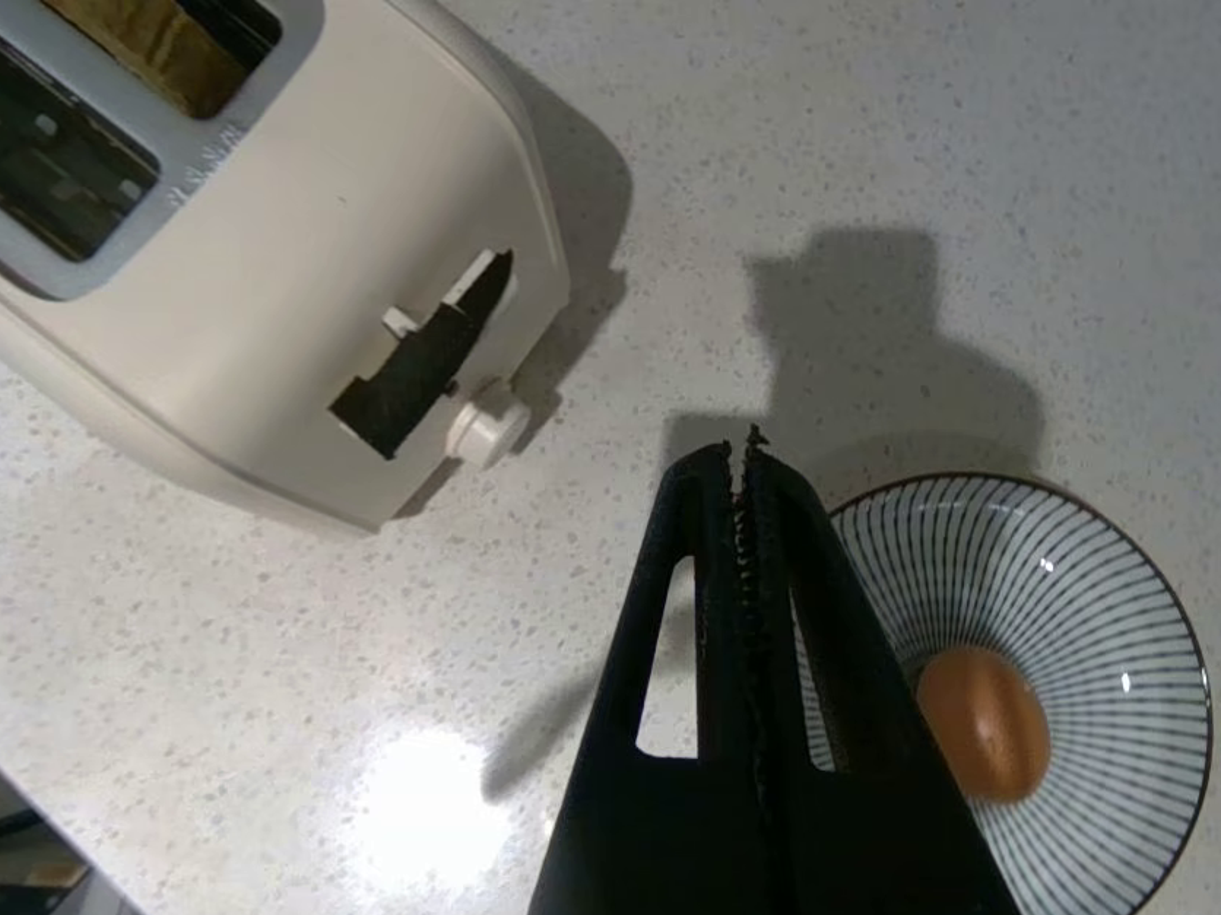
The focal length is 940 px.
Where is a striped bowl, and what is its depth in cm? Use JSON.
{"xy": [998, 566], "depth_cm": 33.6}
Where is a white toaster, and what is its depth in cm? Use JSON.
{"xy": [251, 260], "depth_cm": 19.2}
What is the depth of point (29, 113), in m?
0.195
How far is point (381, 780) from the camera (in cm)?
34.3
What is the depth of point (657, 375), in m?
0.373
